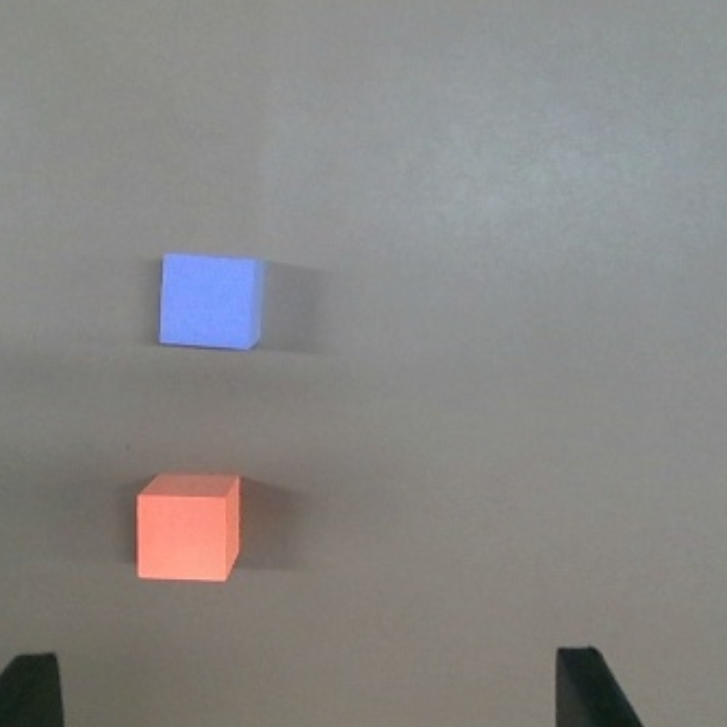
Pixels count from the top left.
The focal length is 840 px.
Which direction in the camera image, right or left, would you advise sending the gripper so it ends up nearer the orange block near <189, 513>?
left
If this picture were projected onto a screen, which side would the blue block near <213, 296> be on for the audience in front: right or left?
left
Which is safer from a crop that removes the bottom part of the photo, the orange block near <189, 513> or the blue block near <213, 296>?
the blue block
